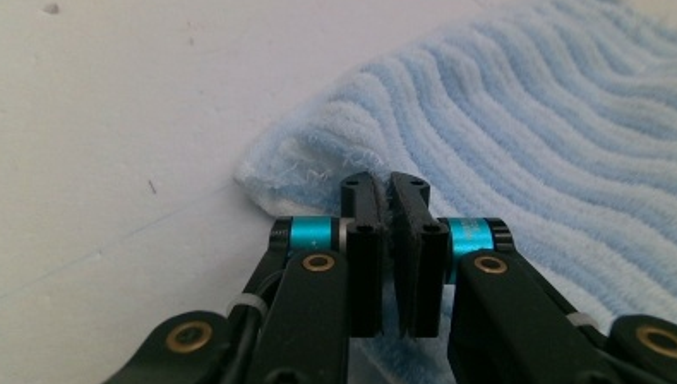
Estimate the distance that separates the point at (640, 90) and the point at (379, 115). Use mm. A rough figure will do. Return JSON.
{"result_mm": 143}
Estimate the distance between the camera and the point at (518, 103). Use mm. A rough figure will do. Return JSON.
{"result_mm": 160}
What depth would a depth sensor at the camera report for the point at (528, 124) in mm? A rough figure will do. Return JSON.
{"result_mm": 153}
